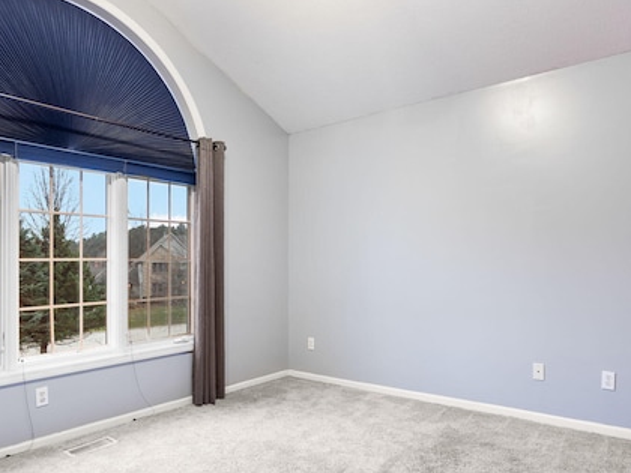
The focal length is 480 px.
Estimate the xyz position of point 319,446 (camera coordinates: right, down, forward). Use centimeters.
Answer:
(2, 129, 287)

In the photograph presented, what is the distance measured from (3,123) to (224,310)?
6.75ft

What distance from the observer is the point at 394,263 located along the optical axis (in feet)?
13.5

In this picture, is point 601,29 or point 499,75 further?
point 499,75

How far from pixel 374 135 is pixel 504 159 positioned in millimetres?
1148

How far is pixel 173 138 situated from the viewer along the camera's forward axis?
3.81m

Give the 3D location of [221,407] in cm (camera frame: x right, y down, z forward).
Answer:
(-74, 134, 368)

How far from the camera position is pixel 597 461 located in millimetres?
2621

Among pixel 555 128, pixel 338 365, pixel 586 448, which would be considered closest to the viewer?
pixel 586 448

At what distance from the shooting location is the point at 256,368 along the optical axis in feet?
14.4

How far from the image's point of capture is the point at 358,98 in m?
4.13

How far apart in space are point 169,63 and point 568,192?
3.05m

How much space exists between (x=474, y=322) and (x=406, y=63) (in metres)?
2.00

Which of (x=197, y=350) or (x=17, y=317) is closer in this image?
(x=17, y=317)

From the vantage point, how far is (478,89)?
3.72m

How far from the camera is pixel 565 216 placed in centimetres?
330

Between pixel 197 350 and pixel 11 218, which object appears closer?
pixel 11 218

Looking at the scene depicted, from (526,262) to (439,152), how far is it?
1096 millimetres

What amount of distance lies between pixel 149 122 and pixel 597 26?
3036mm

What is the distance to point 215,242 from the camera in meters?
3.93

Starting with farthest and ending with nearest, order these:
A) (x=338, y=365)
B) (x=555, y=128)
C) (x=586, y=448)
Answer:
1. (x=338, y=365)
2. (x=555, y=128)
3. (x=586, y=448)

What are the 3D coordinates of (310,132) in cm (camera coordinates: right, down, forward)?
(-5, -99, 471)

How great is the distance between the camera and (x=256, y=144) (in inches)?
177
